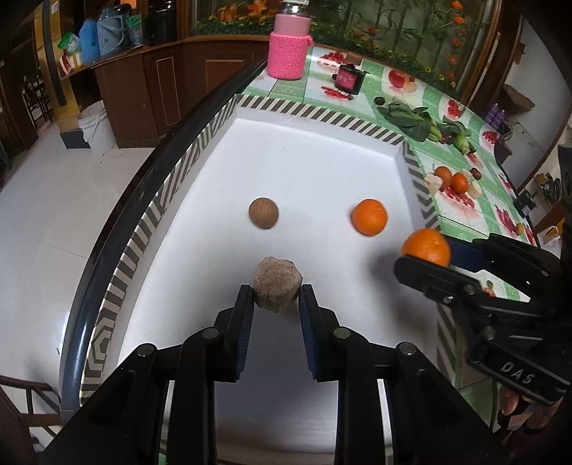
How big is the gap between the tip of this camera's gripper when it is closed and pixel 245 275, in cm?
2.9

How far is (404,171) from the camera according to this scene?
22.3 centimetres

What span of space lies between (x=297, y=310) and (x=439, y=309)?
0.121 m

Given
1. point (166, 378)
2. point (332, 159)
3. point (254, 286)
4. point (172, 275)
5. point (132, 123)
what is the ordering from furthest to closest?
point (132, 123)
point (332, 159)
point (172, 275)
point (254, 286)
point (166, 378)

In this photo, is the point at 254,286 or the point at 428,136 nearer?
the point at 254,286

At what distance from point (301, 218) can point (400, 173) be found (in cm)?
15.3

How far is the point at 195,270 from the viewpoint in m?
0.146

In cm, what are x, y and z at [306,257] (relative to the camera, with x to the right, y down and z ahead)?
(2.3, 1.7, 16.3)

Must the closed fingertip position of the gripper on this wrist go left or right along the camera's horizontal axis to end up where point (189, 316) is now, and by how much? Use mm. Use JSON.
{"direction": "left", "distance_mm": 56}

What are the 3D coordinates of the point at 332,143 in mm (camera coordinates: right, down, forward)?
(70, -111, 248)

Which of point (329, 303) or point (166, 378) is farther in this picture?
point (329, 303)

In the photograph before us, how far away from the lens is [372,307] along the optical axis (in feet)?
0.481

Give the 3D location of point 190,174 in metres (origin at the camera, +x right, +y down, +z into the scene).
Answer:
(-0.074, -0.053, 0.177)

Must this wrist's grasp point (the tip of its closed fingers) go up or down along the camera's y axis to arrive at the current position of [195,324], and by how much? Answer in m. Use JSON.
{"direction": "down", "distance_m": 0.023}

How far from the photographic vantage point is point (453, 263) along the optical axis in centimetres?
11.2

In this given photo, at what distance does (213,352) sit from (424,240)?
0.121 m

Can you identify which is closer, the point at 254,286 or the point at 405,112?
the point at 254,286

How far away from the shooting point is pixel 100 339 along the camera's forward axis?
0.086 meters

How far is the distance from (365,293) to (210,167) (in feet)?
0.582

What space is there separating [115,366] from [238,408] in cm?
8.6

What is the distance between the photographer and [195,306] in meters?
0.133

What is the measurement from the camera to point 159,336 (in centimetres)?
11.8

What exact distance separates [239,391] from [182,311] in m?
0.063

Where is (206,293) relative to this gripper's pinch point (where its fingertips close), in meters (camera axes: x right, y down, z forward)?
(-0.046, 0.005, 0.008)

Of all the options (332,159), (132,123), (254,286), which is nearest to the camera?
(254,286)

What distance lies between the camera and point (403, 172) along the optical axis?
0.226 metres

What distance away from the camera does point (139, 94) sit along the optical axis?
3.075ft
